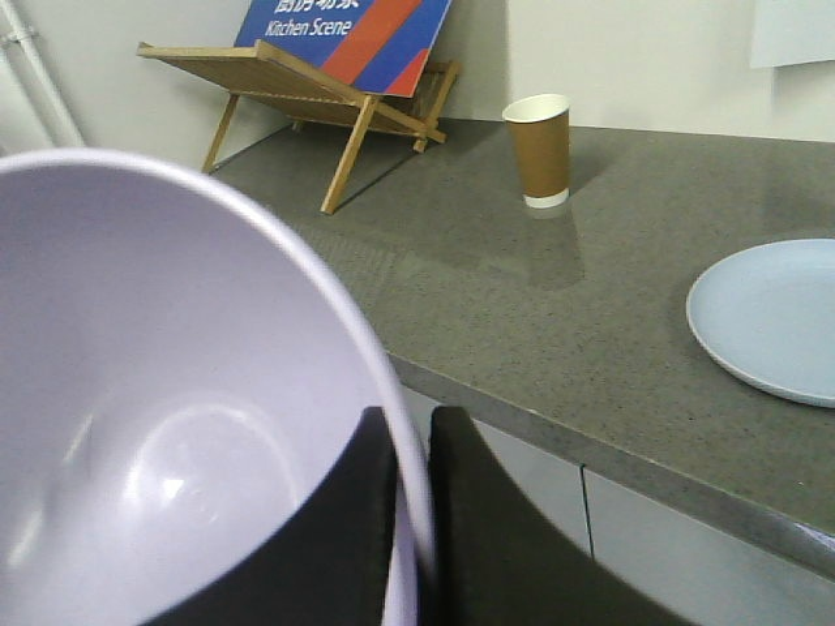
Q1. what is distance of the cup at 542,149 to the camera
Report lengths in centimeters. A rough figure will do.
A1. 84 centimeters

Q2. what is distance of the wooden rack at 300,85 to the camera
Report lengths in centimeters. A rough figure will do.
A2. 103 centimeters

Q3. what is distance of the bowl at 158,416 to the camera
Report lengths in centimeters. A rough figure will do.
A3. 16 centimeters

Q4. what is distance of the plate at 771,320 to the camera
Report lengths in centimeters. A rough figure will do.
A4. 60 centimeters

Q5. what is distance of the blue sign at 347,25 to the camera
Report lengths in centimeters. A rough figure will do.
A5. 111 centimeters

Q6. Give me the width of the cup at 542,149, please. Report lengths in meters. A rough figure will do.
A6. 0.07 meters

